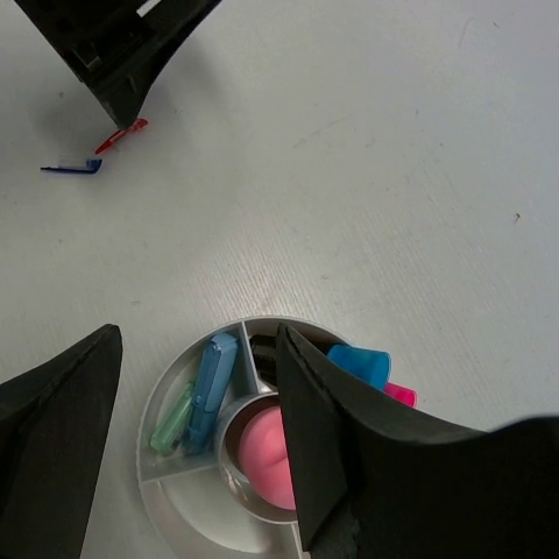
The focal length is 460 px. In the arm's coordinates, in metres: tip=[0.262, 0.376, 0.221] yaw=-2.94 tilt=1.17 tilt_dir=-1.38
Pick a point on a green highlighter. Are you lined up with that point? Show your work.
Green highlighter: at (165, 439)
Spot straight below the gripper: (197, 376)
Offset right in the picture ≈ -0.019 m
Offset up in the picture ≈ -0.037 m
Picture right, in the arm's axes = (cos(yaw), sin(yaw)) = (cos(-2.94), sin(-2.94)) = (-0.980, -0.200)
Picture up, in the arm's axes = (-sin(yaw), cos(yaw)) = (0.200, -0.980)
Move = offset right × picture right + offset up × picture up = -0.019 × (-0.980, -0.200) + (-0.037) × (0.200, -0.980) = (0.011, 0.040) m
New position = tip + move = (0.262, 0.376) + (0.011, 0.040) = (0.273, 0.416) m
Distance to move = √(0.011² + 0.040²) = 0.041 m
Lined up (within 0.02 m)? 0.041 ≥ 0.02, so no
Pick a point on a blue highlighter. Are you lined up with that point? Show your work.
Blue highlighter: at (220, 352)
Spot straight below the gripper: (197, 376)
Offset right in the picture ≈ 0.013 m
Offset up in the picture ≈ 0.013 m
Picture right, in the arm's axes = (cos(yaw), sin(yaw)) = (cos(-2.94), sin(-2.94)) = (-0.980, -0.200)
Picture up, in the arm's axes = (-sin(yaw), cos(yaw)) = (0.200, -0.980)
Move = offset right × picture right + offset up × picture up = 0.013 × (-0.980, -0.200) + 0.013 × (0.200, -0.980) = (-0.010, -0.015) m
New position = tip + move = (0.262, 0.376) + (-0.010, -0.015) = (0.252, 0.361) m
Distance to move = √((-0.010)² + (-0.015)²) = 0.018 m
Lined up (within 0.02 m)? 0.018 < 0.02, so yes
